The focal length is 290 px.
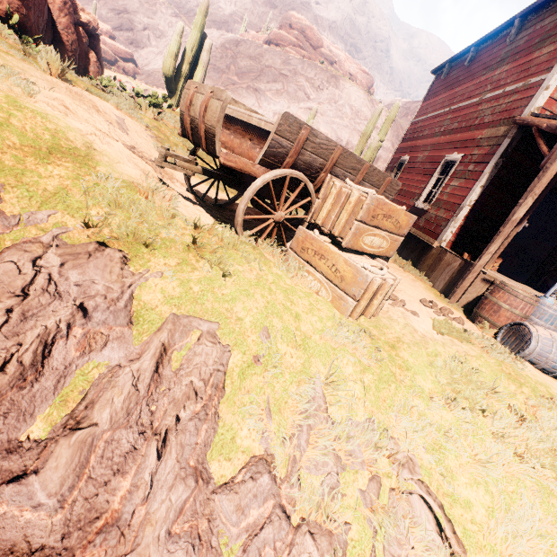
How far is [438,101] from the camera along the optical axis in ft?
36.6

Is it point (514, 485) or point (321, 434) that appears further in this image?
point (514, 485)

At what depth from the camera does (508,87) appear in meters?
7.26

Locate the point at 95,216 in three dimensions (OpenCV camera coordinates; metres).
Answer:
(-1.25, -0.42, 1.96)

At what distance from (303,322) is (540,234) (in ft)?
60.8

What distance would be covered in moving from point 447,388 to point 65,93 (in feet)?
19.5

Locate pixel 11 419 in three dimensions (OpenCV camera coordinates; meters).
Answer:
(-1.17, 0.62, 1.26)

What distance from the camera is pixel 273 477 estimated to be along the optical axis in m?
1.66

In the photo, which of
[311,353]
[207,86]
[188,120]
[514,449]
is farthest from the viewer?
[188,120]

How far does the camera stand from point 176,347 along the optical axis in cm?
173

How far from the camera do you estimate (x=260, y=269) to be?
2.49 meters

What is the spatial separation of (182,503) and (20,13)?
9762mm

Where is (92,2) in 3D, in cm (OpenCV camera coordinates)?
(-3051, -4523, 4633)

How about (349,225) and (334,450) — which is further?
(349,225)

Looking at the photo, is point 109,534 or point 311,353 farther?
point 311,353

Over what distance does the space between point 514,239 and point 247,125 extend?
17.1 metres

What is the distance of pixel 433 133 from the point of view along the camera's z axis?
34.3 feet

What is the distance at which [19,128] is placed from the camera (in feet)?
6.92

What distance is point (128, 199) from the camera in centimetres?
223

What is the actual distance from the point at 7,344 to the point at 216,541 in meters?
1.38

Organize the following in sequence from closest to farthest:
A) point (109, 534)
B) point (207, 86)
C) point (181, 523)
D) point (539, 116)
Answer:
point (109, 534)
point (181, 523)
point (207, 86)
point (539, 116)

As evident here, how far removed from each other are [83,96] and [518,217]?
300 inches

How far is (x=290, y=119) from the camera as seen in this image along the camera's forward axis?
304 centimetres
